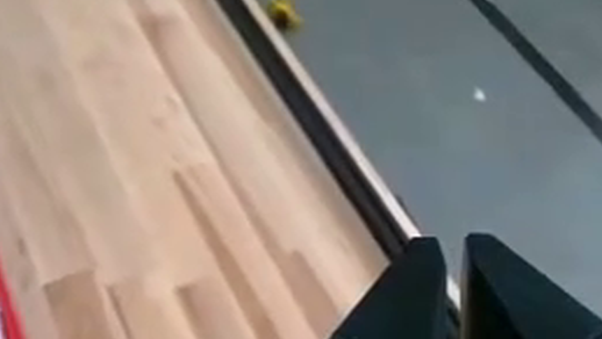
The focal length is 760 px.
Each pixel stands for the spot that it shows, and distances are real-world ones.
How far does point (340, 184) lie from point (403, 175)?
3.830 feet

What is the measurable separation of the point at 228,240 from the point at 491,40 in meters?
1.806

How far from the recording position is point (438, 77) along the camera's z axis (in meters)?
2.134

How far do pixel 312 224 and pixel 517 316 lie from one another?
61.6cm

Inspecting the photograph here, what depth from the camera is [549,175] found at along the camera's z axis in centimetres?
194.7

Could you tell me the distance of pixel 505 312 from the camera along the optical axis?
0.077 metres

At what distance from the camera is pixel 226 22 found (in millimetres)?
848

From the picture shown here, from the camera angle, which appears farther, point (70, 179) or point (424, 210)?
point (424, 210)

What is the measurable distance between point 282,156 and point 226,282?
0.149m

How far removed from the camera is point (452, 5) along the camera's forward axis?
7.742ft

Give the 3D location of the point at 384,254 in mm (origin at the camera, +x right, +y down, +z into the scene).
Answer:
(78, 76, 682)

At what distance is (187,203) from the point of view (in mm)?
686

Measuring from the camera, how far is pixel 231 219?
0.682 metres

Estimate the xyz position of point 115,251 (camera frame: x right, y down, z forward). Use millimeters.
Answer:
(-151, 68, 644)

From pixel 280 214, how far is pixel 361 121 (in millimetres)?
1301

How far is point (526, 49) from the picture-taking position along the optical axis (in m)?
2.276

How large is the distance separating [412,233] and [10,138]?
0.372m

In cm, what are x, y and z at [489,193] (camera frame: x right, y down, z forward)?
(47.9, 6.1, 187.3)

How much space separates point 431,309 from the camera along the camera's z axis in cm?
7.9
